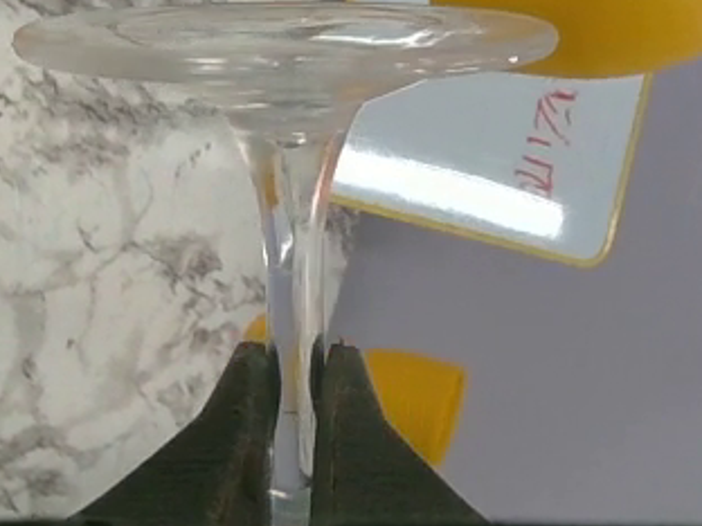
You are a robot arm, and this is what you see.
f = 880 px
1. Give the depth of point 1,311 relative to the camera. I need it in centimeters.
It's roughly 39.9 cm from the lens.
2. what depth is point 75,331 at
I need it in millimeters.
The camera is 462 mm from point 75,331.
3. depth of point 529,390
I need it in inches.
It's roughly 34.8 in from the lens.
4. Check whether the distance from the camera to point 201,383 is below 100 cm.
yes
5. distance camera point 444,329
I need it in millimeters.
I'd say 915 mm.
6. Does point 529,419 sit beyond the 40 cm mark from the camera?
yes
